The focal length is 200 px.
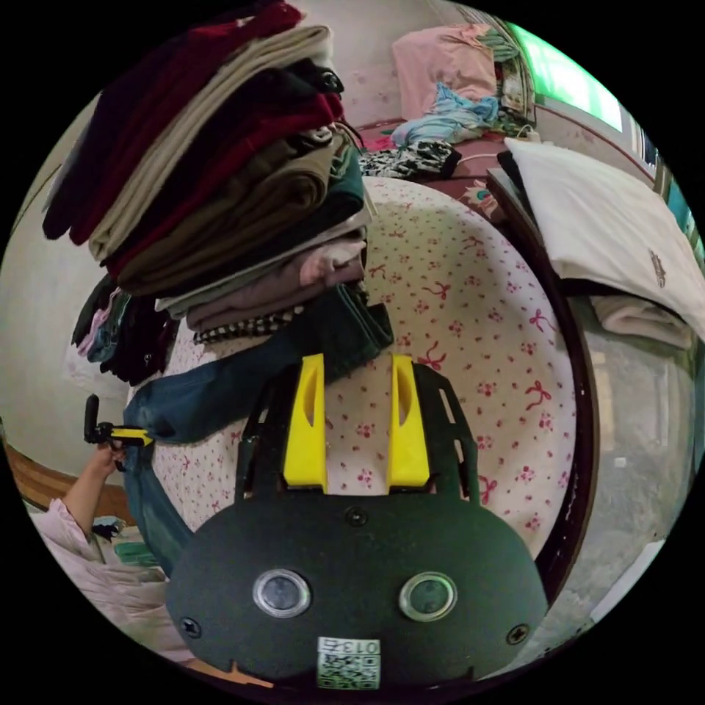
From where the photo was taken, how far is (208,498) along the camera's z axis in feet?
0.710

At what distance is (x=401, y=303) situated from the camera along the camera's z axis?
21.8cm

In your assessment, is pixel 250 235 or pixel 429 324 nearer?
pixel 250 235

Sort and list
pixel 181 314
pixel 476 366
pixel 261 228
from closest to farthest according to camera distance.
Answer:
pixel 261 228, pixel 476 366, pixel 181 314

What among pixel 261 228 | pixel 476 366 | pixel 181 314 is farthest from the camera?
pixel 181 314

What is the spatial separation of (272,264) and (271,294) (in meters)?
0.034

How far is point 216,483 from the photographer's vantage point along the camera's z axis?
22.1 centimetres

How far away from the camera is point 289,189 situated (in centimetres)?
11.0

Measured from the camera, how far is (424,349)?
0.624ft

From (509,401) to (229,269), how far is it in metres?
0.298

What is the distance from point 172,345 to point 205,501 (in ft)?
1.300

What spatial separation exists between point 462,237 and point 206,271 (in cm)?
30.6

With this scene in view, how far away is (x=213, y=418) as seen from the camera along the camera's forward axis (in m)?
0.250

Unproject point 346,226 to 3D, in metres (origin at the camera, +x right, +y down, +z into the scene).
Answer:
(-0.005, -0.124, 0.172)

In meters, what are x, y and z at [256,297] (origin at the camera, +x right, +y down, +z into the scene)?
(-0.110, -0.069, 0.217)

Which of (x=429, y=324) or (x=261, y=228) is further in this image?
(x=429, y=324)

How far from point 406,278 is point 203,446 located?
375 mm

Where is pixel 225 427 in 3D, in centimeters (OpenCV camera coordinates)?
(-17.9, 9.8, 24.7)

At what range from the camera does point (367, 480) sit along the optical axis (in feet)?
0.542

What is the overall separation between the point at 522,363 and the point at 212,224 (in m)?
0.297

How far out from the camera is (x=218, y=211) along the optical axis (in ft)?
0.383

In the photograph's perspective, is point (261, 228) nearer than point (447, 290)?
Yes

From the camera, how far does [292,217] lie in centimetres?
12.8
